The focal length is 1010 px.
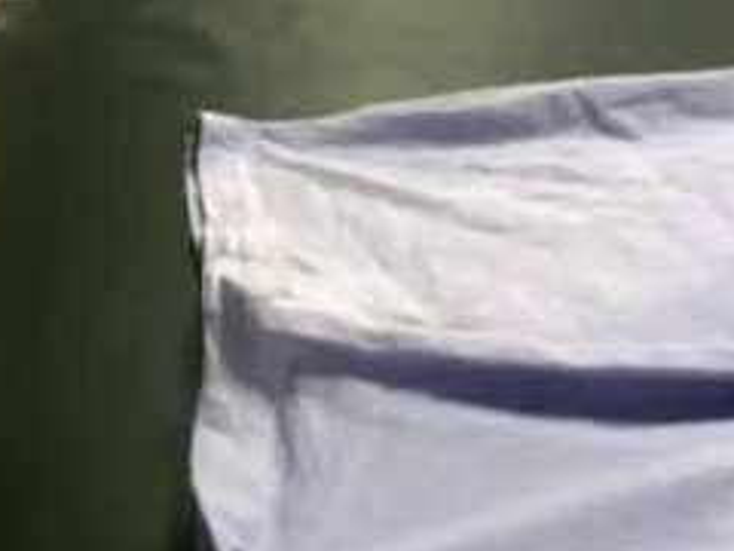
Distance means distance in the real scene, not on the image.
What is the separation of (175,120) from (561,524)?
0.973ft

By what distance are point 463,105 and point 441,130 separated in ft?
0.051

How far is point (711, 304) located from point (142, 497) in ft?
0.591

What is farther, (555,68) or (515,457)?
(555,68)

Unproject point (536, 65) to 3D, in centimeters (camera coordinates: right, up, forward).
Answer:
(7.7, 9.8, 50.7)

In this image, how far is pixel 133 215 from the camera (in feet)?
1.304

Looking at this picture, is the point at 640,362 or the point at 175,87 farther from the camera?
the point at 175,87

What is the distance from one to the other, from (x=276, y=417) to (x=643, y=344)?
0.355 ft

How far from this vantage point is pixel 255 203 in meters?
0.382

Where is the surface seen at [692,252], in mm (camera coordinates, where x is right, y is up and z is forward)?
(104, 6, 350)

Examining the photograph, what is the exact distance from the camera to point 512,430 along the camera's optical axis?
10.82 inches

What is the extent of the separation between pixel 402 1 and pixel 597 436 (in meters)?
0.375

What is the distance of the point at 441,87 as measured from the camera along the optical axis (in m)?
0.492

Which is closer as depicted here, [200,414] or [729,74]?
[200,414]

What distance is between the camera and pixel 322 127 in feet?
1.396

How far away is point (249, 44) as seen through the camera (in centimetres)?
55.1

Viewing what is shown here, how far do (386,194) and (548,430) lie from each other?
0.138 m

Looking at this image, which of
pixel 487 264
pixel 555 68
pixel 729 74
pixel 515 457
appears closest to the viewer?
pixel 515 457

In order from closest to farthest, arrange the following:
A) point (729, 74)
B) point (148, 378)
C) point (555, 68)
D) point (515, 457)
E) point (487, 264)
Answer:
point (515, 457)
point (148, 378)
point (487, 264)
point (729, 74)
point (555, 68)

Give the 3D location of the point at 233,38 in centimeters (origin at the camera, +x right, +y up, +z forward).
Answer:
(-7.5, 12.8, 55.7)

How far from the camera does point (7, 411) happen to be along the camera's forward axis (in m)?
0.295

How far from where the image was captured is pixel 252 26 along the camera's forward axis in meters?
0.573

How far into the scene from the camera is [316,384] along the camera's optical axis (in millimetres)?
285
